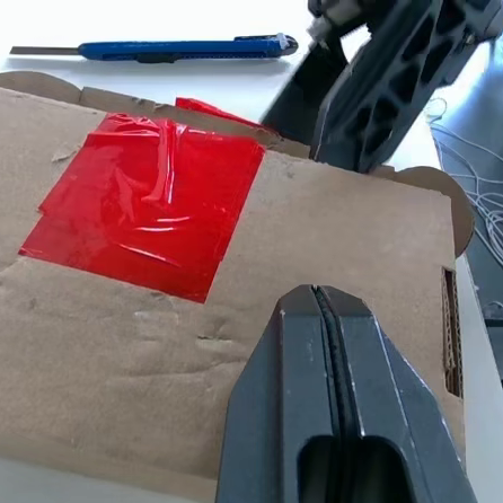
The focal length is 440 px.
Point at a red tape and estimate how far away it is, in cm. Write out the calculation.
Position in the image: (144, 202)
Opposite edges: (61, 176), (236, 223)
Apparent size = √((236 − 61)² + (223 − 176)²) = 181 px
Actual size ≈ 5.0 cm
Distance from the camera = focal length × actual size / apparent size = 440 × 5.0 / 181 = 12.2 cm
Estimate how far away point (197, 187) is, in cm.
12.3
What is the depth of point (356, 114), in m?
0.134
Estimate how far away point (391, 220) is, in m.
0.128
